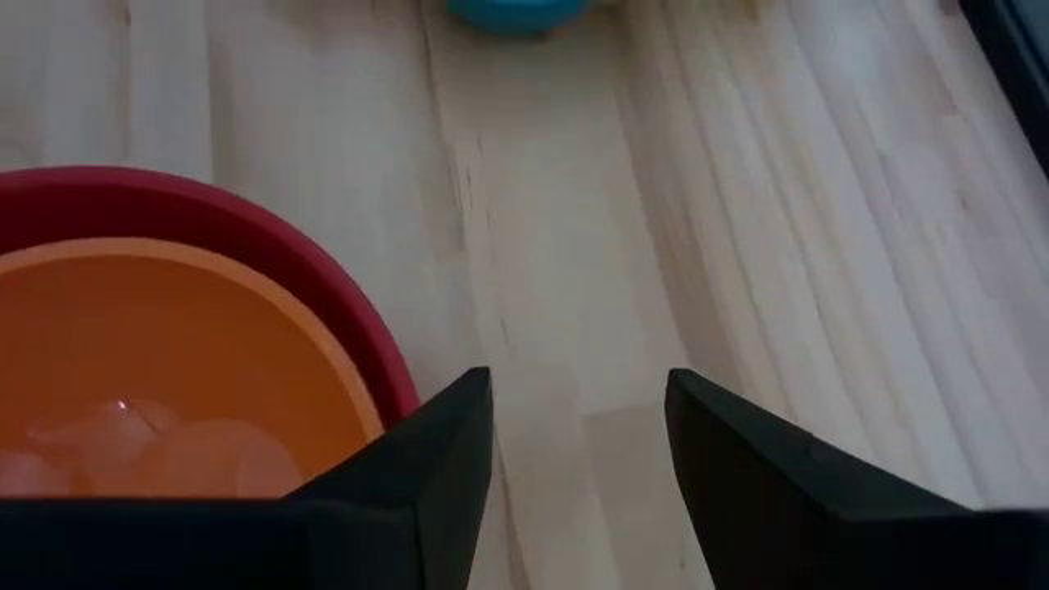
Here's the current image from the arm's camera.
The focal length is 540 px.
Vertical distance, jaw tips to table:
18.4 centimeters
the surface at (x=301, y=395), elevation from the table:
7.5 centimeters
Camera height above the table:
29.3 centimeters
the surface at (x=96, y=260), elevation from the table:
9.7 centimeters
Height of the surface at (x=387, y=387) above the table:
10.4 centimeters
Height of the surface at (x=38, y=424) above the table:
5.8 centimeters
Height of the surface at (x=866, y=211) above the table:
0.0 centimeters
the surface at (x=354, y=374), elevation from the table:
9.9 centimeters
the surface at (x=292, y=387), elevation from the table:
7.5 centimeters
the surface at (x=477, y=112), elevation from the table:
0.0 centimeters
